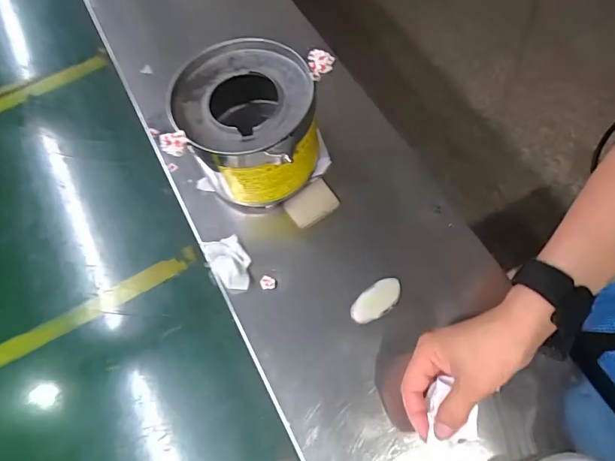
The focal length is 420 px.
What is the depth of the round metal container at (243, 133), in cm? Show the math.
Edge pixels: (242, 38), (242, 206)
Physical size ≈ 18.5 cm
Size in pixels = 206 - 38 = 168 px
Depth = focal length × physical size / size in pixels = 420 × 18.5 / 168 = 46.2 cm
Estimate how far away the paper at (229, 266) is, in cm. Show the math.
Edge pixels: (218, 240), (245, 291)
Physical size ≈ 6.2 cm
Size in pixels = √((245 - 218)² + (291 - 240)²) = 58 px
Depth = focal length × physical size / size in pixels = 420 × 6.2 / 58 = 44.9 cm
